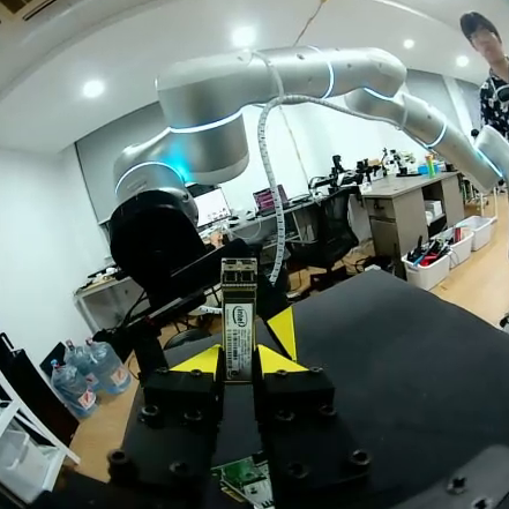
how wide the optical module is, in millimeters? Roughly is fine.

14 millimeters

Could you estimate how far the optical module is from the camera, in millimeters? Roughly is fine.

113 millimeters

